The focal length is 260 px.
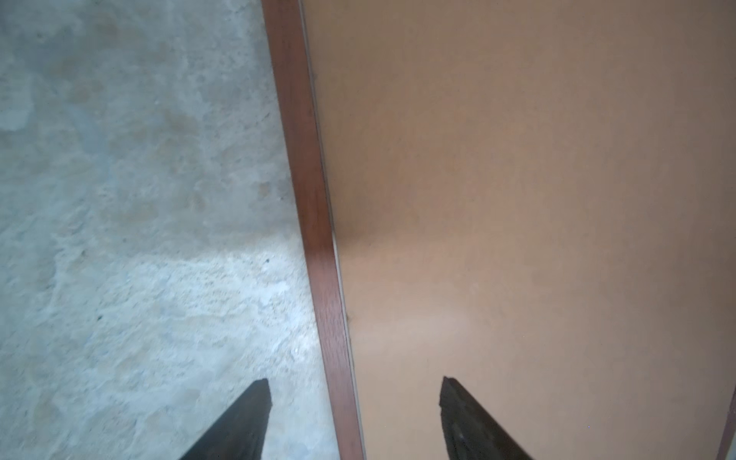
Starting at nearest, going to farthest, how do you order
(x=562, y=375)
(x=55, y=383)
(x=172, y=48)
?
1. (x=172, y=48)
2. (x=55, y=383)
3. (x=562, y=375)

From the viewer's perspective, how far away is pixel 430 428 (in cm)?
18.8

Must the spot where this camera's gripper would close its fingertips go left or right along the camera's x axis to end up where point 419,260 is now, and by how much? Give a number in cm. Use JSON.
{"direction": "right", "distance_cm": 3.8}

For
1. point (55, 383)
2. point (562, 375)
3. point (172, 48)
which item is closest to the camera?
point (172, 48)

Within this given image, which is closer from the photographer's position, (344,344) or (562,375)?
(344,344)

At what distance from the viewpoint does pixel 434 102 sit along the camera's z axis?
0.429ft

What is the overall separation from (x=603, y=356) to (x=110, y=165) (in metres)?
0.335

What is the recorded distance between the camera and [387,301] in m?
0.157

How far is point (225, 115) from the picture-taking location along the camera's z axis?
120 mm

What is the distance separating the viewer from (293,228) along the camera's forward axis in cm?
13.8

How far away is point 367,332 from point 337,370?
3.0 cm

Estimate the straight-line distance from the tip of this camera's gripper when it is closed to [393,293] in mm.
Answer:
70

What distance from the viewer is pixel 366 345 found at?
6.41 inches

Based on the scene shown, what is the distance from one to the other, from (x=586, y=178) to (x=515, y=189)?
0.154ft

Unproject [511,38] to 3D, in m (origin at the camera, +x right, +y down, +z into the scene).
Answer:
(0.078, -0.096, 0.128)

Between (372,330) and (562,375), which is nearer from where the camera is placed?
(372,330)

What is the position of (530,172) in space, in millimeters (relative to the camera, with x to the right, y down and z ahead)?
(101, -38, 149)

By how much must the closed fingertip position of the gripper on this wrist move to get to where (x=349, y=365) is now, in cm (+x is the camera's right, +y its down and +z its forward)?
(-0.4, 2.2, 6.9)

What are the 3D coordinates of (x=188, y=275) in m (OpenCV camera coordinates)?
(-0.090, 0.016, 0.137)

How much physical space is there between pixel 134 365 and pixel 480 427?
0.178 metres

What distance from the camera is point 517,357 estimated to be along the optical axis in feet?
0.604

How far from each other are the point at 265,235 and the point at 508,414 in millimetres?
218

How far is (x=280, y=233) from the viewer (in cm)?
13.8

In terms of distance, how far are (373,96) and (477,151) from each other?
0.063 m

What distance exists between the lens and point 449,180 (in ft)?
0.468

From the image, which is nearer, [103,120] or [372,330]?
[103,120]

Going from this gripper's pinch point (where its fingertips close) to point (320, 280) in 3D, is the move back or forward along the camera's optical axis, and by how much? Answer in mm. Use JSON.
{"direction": "forward", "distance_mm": 52}
